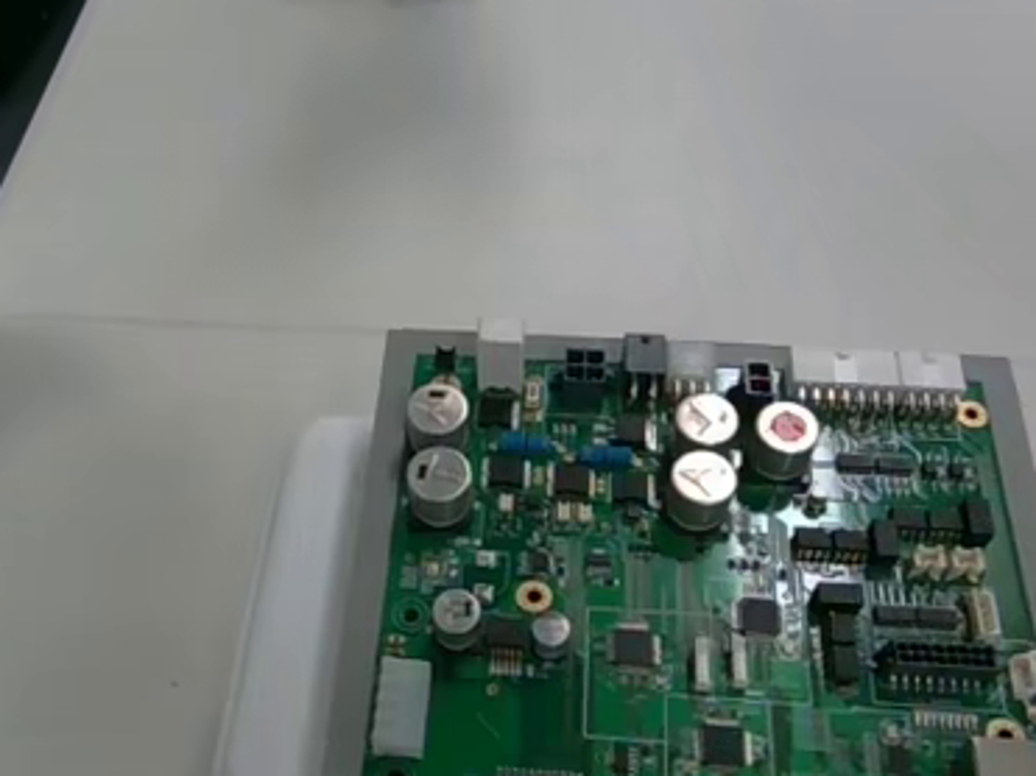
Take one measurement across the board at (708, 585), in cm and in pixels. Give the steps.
Real size ≈ 17.2 cm
Edges: (388, 558), (1031, 614)
Size in pixels = √((1031 − 388)² + (614 − 558)²) = 645 px
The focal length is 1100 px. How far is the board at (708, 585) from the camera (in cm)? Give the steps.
Distance from the camera = focal length × real size / size in pixels = 1100 × 17.2 / 645 = 29.3 cm
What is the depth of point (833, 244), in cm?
56.2
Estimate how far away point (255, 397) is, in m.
0.517
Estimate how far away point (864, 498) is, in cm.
31.0
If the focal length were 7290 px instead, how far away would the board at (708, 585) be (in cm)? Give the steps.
Distance from the camera = focal length × real size / size in pixels = 7290 × 17.2 / 645 = 194.4 cm
